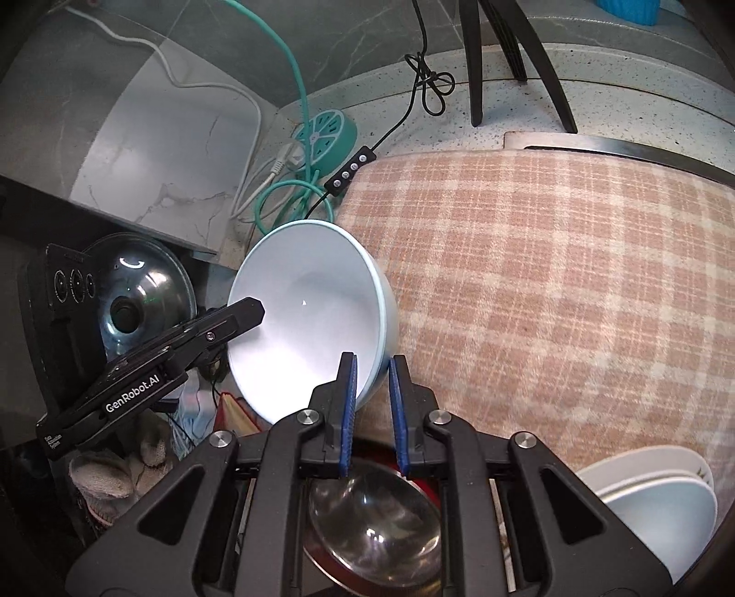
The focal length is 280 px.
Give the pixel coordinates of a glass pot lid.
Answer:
[137, 294]

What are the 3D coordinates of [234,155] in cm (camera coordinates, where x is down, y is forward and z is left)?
(-22.5, 39.8, 22.7)

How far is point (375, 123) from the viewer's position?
34.4cm

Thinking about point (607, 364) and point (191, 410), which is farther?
point (191, 410)

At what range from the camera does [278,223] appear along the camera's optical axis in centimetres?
40.3

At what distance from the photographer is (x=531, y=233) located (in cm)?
17.9

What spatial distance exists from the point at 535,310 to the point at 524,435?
0.409 feet

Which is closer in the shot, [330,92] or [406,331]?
[406,331]

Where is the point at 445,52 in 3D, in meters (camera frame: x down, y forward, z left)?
(-0.289, 0.244, -0.092)

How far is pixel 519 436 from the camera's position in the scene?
0.067m

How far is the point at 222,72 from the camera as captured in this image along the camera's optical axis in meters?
0.324

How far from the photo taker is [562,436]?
136 mm

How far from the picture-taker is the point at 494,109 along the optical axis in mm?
247

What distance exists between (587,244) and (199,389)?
563 millimetres

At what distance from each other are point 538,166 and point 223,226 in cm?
44.1

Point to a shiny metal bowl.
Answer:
(372, 527)

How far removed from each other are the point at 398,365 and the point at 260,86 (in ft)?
1.658

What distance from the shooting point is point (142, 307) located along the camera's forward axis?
40.1 cm
